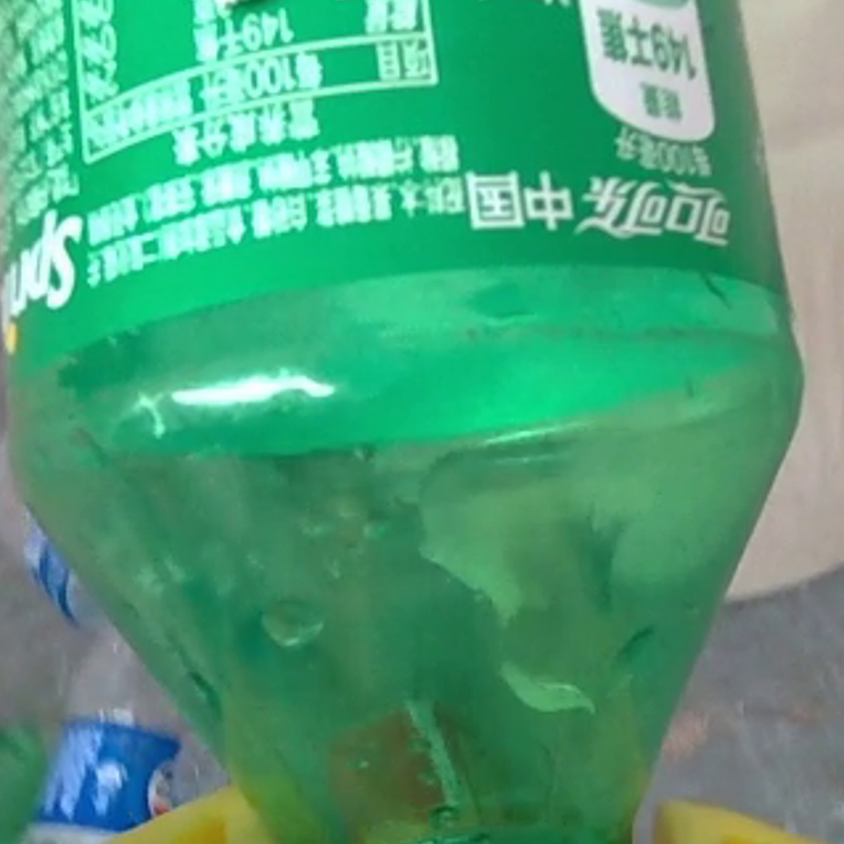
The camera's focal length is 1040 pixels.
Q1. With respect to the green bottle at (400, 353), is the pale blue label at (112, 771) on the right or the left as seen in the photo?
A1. left

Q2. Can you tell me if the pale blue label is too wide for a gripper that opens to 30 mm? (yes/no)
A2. yes

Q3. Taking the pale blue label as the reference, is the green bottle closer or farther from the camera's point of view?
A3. closer

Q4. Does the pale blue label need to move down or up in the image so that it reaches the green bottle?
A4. up

